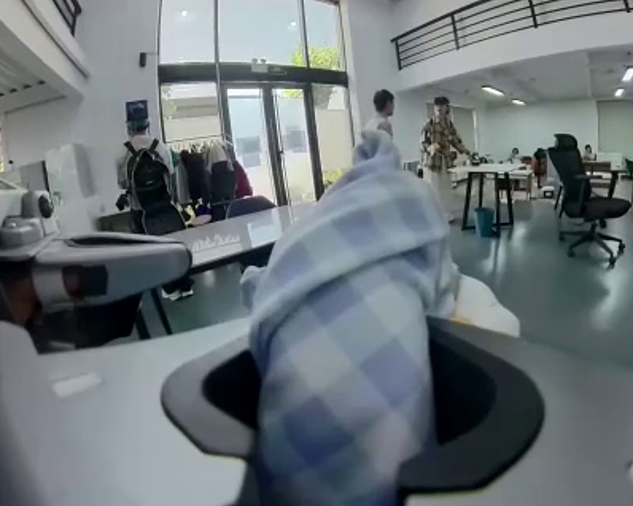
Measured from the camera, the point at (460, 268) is 70.3 in away.
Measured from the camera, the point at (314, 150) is 162.1 in away.
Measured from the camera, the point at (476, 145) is 230.7 in away.
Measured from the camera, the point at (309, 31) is 131.2 in away.
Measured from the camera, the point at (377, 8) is 133.7 in away.
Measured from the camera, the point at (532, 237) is 74.3 in away.
